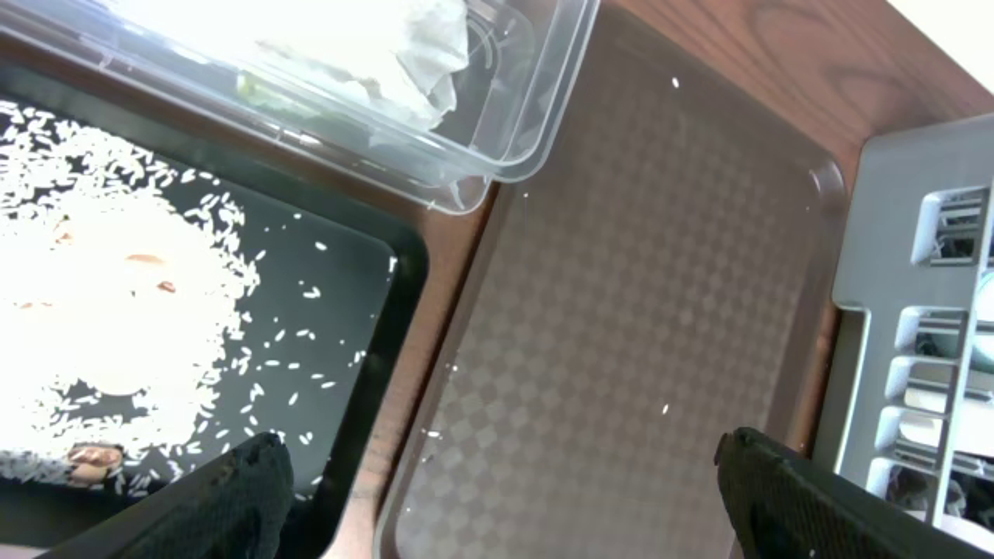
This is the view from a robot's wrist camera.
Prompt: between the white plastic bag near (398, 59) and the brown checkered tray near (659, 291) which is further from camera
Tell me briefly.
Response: The brown checkered tray is further.

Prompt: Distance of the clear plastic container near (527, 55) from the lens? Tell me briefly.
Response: Maybe 31.3 centimetres.

